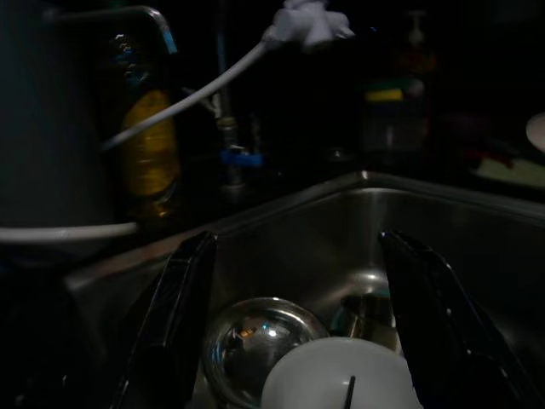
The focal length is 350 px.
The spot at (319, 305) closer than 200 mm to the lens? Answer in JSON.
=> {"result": false}
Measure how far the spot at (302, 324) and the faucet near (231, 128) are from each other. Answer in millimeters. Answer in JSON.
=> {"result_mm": 286}
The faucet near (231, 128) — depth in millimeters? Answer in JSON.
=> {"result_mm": 490}
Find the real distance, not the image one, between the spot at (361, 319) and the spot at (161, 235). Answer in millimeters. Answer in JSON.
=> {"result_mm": 266}
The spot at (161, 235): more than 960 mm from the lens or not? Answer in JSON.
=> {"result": false}
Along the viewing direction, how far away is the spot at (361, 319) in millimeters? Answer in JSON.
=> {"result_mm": 421}
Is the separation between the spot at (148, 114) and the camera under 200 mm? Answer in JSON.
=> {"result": false}
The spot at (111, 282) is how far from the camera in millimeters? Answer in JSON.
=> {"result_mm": 371}
